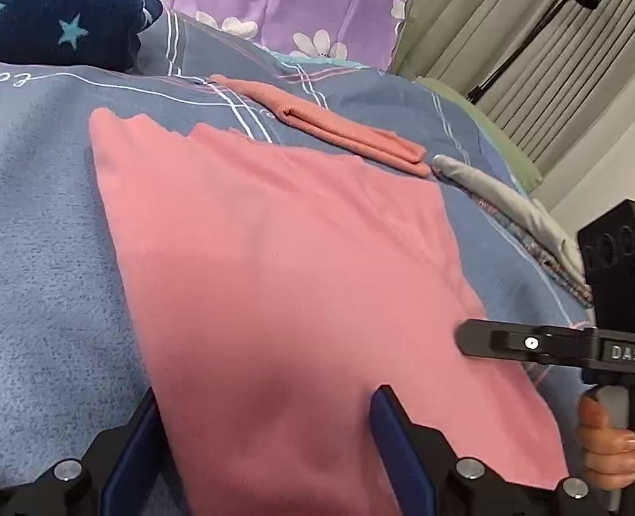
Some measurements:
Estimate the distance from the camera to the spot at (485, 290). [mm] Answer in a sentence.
The range from the camera to the spot at (485, 290) is 291 millimeters.
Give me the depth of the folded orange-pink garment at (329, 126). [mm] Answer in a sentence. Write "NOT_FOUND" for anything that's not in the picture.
The folded orange-pink garment at (329, 126) sits 335 millimeters from the camera.
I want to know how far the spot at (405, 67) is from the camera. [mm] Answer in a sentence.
Looking through the camera, the spot at (405, 67) is about 1399 millimeters away.
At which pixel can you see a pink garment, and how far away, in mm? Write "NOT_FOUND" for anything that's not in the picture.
(279, 277), 143 millimeters
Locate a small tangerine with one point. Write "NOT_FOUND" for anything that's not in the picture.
NOT_FOUND
